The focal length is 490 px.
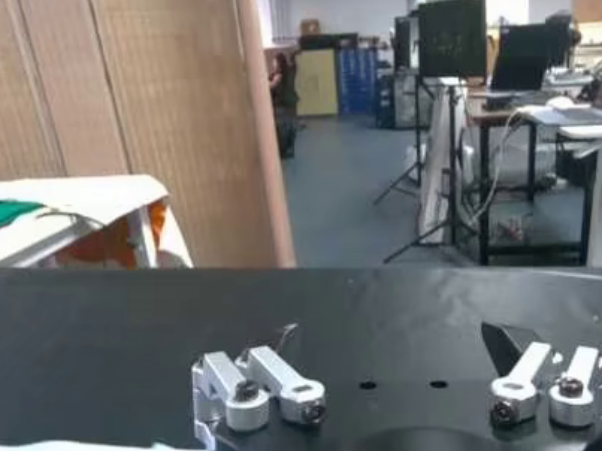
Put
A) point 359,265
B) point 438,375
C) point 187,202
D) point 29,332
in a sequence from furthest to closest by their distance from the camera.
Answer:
point 359,265 > point 187,202 > point 29,332 > point 438,375

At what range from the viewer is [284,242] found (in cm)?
178.3

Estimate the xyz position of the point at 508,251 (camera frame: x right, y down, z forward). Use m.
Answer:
(1.037, 0.132, 2.340)

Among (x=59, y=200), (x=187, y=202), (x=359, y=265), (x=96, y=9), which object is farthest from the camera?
(x=359, y=265)

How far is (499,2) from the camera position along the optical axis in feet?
19.44

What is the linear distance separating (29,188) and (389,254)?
1.85 meters

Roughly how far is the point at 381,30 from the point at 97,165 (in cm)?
537.6

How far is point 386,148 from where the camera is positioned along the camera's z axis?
5119 millimetres

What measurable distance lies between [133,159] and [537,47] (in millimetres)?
2832

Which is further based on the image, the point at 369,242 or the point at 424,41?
the point at 369,242

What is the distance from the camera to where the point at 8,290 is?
0.74 m

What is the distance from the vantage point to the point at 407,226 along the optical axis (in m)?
3.04

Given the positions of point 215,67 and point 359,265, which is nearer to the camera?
point 215,67

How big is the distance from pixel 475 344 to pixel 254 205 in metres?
1.75

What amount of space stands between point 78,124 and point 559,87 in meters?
2.67

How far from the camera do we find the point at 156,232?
4.665 feet

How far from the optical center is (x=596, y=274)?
0.56m

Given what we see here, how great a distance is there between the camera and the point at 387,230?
3.03 metres

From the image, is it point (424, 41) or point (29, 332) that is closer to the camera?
point (29, 332)

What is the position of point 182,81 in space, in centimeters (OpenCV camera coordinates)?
(-44.1, -54.8, 193.6)

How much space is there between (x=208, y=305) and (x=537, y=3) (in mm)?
7066

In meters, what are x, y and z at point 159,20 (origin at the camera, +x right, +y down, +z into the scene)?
(-0.508, -0.746, 1.853)

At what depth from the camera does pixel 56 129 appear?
2263 millimetres
